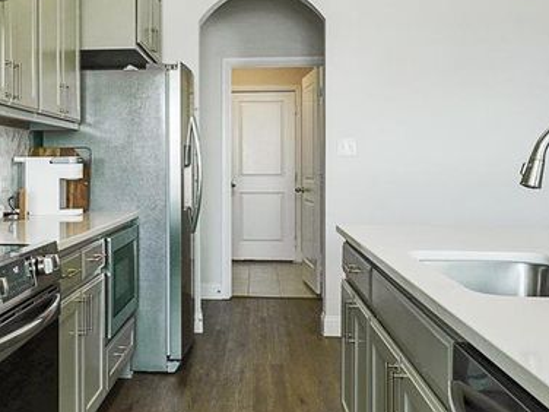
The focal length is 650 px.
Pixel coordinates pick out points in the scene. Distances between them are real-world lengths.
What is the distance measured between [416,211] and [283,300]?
5.29ft

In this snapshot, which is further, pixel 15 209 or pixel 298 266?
pixel 298 266

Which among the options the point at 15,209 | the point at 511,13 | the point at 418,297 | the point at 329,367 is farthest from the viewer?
the point at 511,13

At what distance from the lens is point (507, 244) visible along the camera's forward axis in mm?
2289

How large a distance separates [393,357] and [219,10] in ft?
14.8

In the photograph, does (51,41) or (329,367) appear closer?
(51,41)

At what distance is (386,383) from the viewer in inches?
74.7

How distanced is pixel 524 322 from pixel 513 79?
3.80m

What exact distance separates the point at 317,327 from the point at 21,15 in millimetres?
3100

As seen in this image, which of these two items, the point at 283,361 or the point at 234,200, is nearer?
the point at 283,361

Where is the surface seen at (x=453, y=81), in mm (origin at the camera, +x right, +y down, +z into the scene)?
(1203, -862, 4615)

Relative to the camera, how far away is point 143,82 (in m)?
3.54

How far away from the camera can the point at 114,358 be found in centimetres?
312

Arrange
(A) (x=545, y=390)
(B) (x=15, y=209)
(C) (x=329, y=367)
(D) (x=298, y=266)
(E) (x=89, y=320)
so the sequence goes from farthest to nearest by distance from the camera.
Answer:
(D) (x=298, y=266), (C) (x=329, y=367), (B) (x=15, y=209), (E) (x=89, y=320), (A) (x=545, y=390)

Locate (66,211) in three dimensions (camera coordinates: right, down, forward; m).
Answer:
(-1.06, 0.03, 3.23)

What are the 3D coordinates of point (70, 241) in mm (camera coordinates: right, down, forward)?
(-733, 129, 2285)

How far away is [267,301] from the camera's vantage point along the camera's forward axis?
18.6ft

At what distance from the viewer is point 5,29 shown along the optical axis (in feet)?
7.88

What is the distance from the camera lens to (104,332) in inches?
113

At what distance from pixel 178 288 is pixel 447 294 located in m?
2.50

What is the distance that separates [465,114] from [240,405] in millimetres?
2568

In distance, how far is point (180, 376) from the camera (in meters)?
3.66

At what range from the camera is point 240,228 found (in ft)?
25.8
